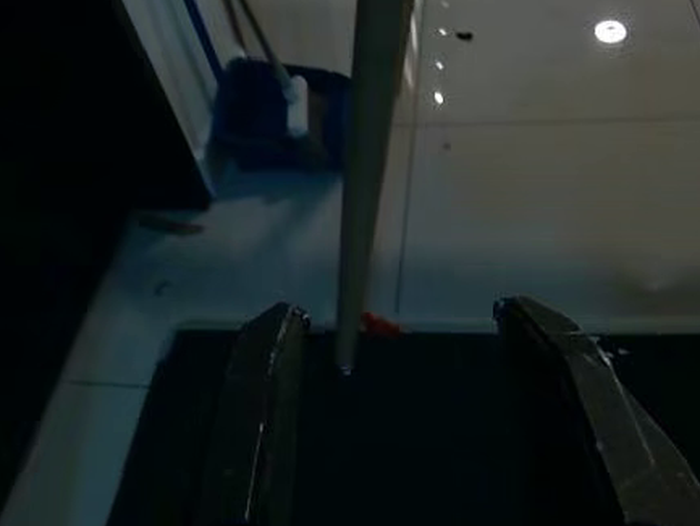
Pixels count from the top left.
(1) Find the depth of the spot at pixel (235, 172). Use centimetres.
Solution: In camera coordinates, the spot at pixel (235, 172) has a depth of 120.4 centimetres.
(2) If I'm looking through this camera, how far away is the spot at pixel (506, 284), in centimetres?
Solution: The z-distance from the camera to the spot at pixel (506, 284) is 98.1 centimetres.
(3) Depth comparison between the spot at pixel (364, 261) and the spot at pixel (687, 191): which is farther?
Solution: Of the spot at pixel (364, 261) and the spot at pixel (687, 191), the more remote from the camera is the spot at pixel (687, 191).
